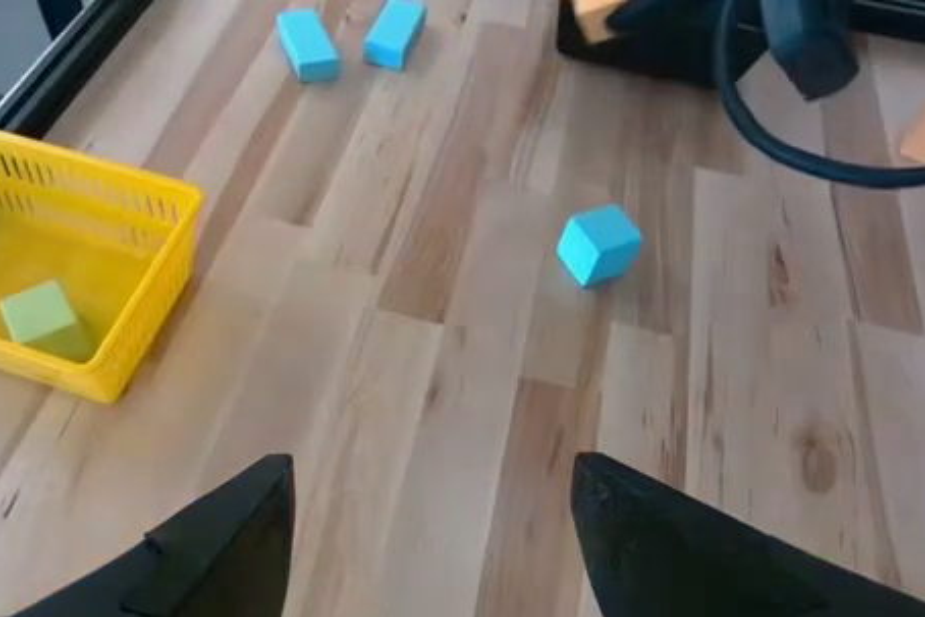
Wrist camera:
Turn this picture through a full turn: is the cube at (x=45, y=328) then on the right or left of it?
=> left
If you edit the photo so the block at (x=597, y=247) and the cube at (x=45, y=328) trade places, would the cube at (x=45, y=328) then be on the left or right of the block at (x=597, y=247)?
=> right
